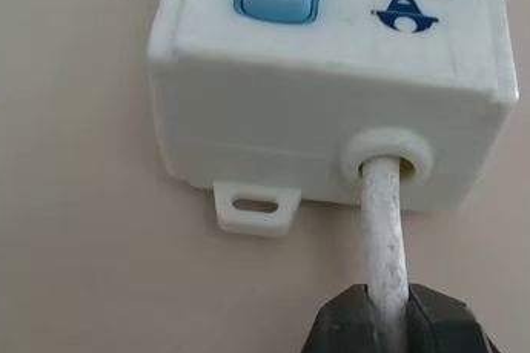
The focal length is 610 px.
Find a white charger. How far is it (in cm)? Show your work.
Pixel: (331, 36)
Opposite edges: (149, 63), (512, 63)
Apparent span = 512 − 149 = 363 px
True span ≈ 6.0 cm
Depth = focal length × true span / apparent span = 610 × 6.0 / 363 = 10.1 cm
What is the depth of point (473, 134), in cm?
10.4
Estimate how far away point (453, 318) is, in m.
0.079
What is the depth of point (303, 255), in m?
0.120
